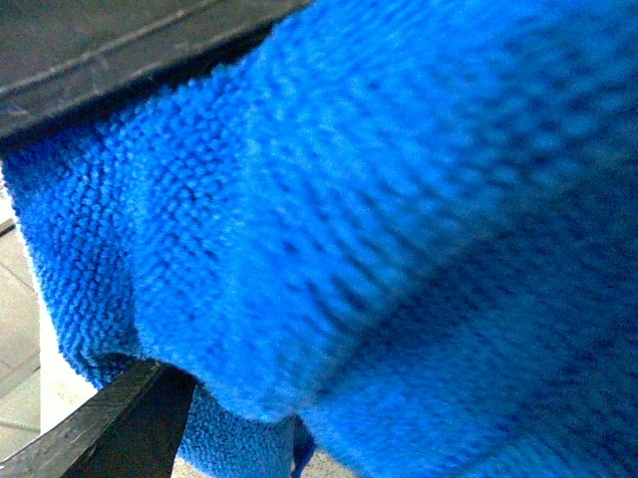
> Depth of the spot at pixel (553, 332) from the viewer?
approximately 6.4 cm
> Give me the depth of the spot at pixel (137, 416).
approximately 7.1 cm
> Which sits in front relative to the camera, the spot at pixel (210, 429) or the spot at pixel (71, 157)?
the spot at pixel (71, 157)
> Has the spot at pixel (489, 305) got more than 10 cm of space between it and the camera?
no
> How far is the spot at pixel (187, 140) from me, looking through this camera?
approximately 6.2 cm
> What is the Euclidean distance between the spot at pixel (553, 332) and the spot at pixel (187, 140)?
approximately 6.7 cm
> Give me the direct distance from the spot at pixel (489, 305) to the spot at pixel (71, 157).
approximately 7.5 cm
> Camera-to-spot at pixel (228, 281) range?
approximately 6.3 cm
